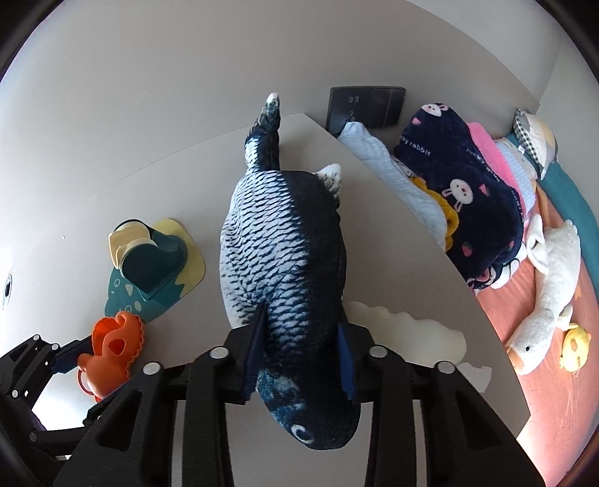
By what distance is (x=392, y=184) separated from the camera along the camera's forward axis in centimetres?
27.6

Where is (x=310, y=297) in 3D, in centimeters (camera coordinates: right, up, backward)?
(0.5, -1.9, -9.5)

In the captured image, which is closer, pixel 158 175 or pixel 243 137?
pixel 158 175

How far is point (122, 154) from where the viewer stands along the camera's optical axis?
19.7 cm

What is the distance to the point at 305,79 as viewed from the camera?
0.800 ft

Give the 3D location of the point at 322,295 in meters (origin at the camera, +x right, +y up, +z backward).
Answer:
(0.010, -0.018, -0.096)

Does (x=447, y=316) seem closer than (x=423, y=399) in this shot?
No

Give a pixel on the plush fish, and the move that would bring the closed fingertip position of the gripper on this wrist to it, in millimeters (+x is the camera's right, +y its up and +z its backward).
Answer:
[283,262], offset (-8, 32, 25)

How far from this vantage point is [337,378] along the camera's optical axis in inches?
3.35

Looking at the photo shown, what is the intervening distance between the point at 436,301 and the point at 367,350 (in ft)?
0.399

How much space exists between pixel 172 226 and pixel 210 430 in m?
0.185

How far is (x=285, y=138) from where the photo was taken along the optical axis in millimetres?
254

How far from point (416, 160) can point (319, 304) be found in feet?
1.174

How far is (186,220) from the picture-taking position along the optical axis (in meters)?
0.191

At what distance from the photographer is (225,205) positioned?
20.0cm

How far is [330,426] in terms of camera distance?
0.075 m

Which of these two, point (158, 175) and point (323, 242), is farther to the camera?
point (158, 175)

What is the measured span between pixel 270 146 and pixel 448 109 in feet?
1.115
